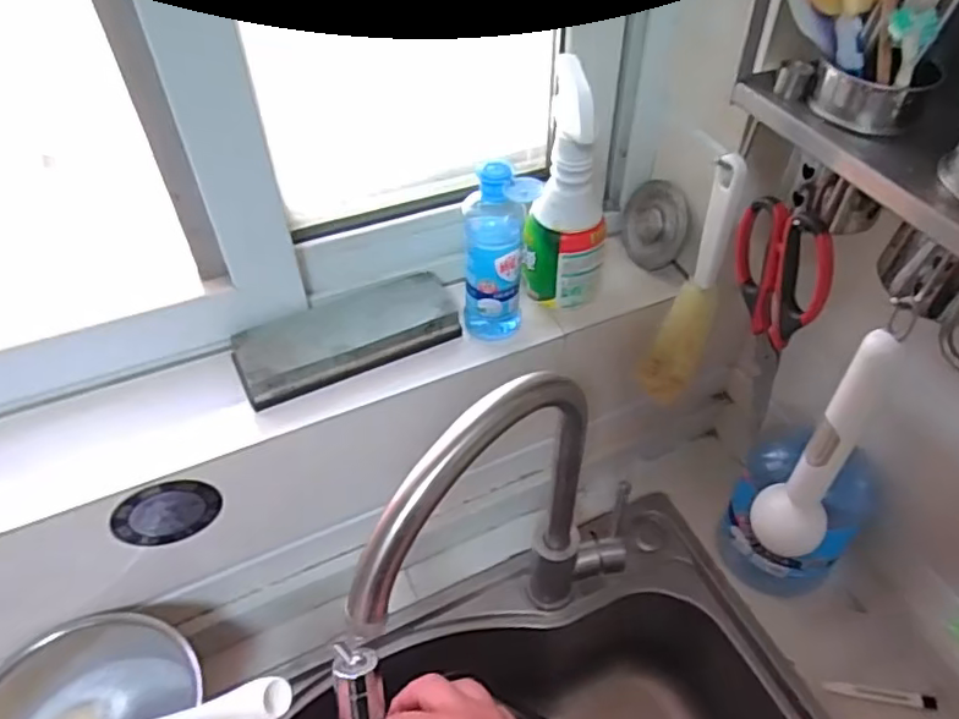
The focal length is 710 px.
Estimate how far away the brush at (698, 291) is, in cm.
62.2
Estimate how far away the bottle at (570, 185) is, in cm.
59.1
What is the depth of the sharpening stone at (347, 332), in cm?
59.9
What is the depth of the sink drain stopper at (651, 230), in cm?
70.1
